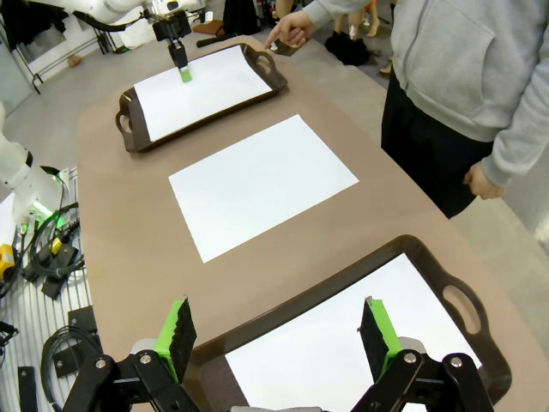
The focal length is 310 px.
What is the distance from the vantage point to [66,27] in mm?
2752

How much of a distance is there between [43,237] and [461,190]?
1137 mm

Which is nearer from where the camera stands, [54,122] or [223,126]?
[223,126]

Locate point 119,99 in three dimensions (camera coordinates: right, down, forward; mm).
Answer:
(-420, -313, 720)

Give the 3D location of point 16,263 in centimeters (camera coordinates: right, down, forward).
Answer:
(-73.3, 13.7, 64.5)

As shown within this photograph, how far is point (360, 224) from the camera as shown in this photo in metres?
0.48

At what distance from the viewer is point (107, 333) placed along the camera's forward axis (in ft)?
1.40

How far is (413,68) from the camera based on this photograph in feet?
1.78

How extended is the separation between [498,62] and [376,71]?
6.373ft

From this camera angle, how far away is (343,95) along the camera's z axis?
6.488ft

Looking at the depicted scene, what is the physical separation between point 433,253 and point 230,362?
0.34 m

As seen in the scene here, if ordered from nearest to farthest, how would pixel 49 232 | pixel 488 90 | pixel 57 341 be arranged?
pixel 488 90 → pixel 57 341 → pixel 49 232

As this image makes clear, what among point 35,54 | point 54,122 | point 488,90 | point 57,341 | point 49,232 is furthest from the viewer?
point 35,54

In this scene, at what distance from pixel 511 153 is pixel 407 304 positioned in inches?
13.72

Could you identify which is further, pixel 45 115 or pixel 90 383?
pixel 45 115

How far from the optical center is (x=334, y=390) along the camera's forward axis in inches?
13.77

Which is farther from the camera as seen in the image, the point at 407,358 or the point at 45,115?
the point at 45,115

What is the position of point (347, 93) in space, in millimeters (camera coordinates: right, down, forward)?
(504, -841, 1978)

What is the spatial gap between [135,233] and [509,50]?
73.1 centimetres

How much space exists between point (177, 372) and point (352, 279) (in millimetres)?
350

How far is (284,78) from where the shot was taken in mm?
662

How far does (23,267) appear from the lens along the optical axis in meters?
0.66

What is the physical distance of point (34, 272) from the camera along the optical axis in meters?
0.64
